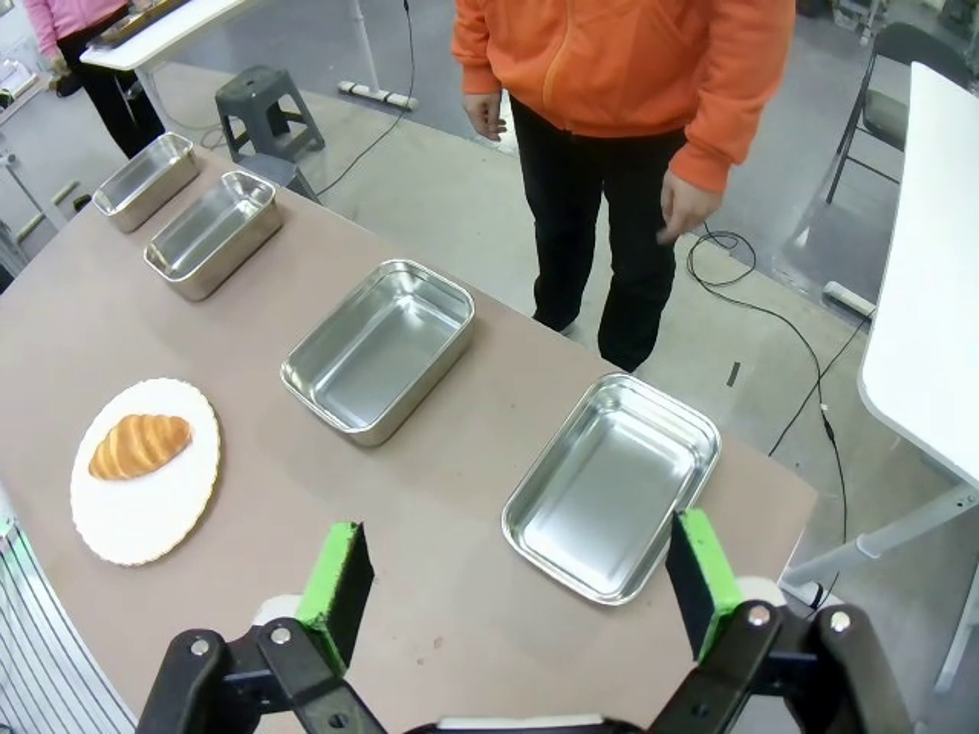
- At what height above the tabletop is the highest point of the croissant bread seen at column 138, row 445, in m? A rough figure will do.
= 0.05
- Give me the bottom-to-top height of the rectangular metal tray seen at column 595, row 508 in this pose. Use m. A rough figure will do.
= 0.04
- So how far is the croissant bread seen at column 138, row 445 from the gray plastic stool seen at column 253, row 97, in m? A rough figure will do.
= 1.87
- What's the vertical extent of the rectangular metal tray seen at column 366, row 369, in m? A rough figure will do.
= 0.05
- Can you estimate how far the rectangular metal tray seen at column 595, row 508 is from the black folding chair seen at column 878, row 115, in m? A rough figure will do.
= 1.97
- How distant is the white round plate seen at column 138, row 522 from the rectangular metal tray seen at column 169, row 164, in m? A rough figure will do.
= 0.66
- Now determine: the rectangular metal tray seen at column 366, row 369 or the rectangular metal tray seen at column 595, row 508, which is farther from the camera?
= rectangular metal tray seen at column 366, row 369
